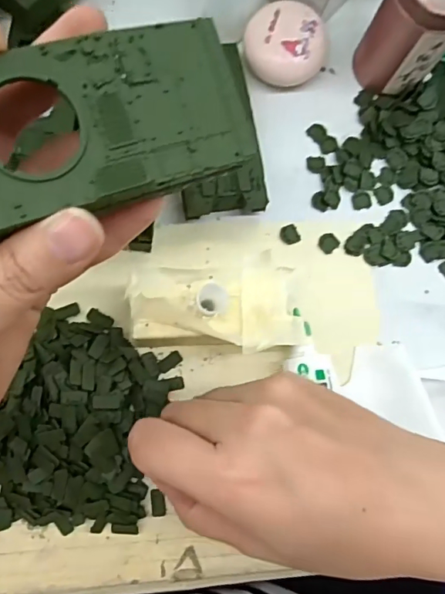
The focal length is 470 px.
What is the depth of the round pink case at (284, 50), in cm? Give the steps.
Opposite edges: (284, 0), (284, 90)
Real size: about 5.3 cm
Size in the image = 90 - 0 = 90 px
Depth = focal length * real size / size in the image = 470 * 5.3 / 90 = 27.7 cm
